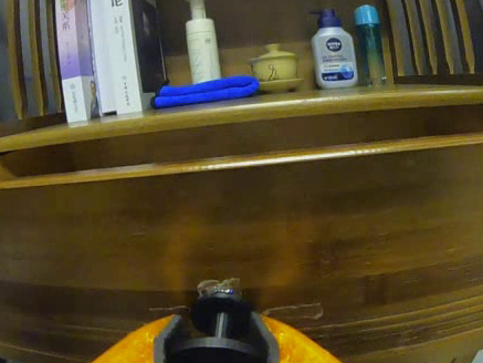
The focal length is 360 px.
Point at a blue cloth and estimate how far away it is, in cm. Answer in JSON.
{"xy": [222, 89], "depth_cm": 46.5}
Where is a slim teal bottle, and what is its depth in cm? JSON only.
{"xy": [365, 14], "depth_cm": 46.6}
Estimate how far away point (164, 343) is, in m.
0.11
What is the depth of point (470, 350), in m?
0.14
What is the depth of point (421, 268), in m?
0.13
